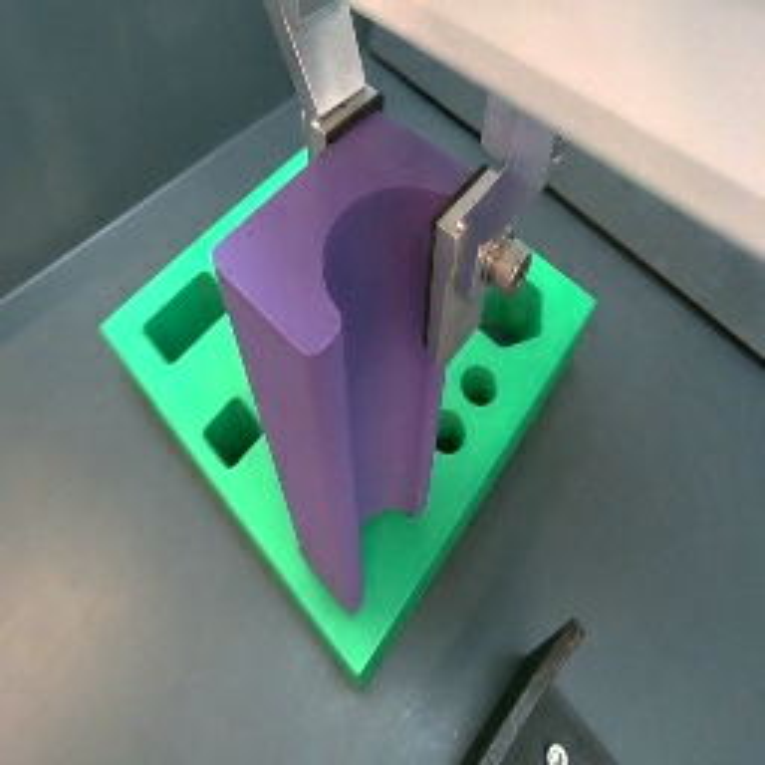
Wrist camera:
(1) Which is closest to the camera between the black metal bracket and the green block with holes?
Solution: The black metal bracket
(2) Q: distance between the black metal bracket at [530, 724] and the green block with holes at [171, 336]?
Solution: ~0.282 metres
